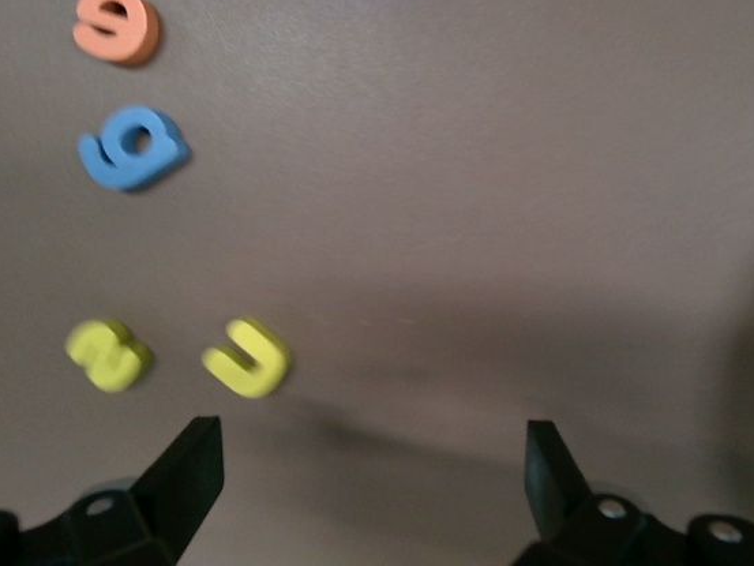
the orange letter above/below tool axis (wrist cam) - 13.1 cm up
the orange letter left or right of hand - Left
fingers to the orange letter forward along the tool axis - 3.3 cm
